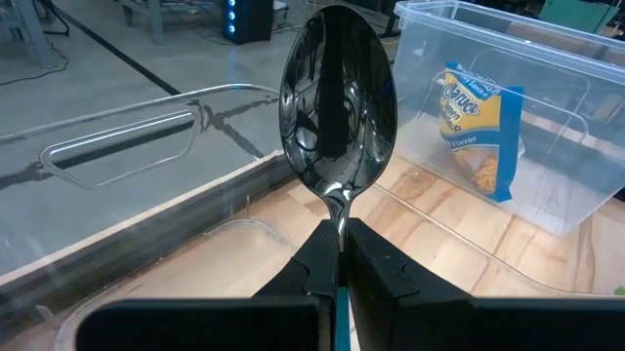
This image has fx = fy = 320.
Which has the lower depth value, pixel (61, 96) or the teal-handled spoon @ (337, 117)? Use a full sentence. Of the teal-handled spoon @ (337, 117) and pixel (61, 96), the one nearer the lens is the teal-handled spoon @ (337, 117).
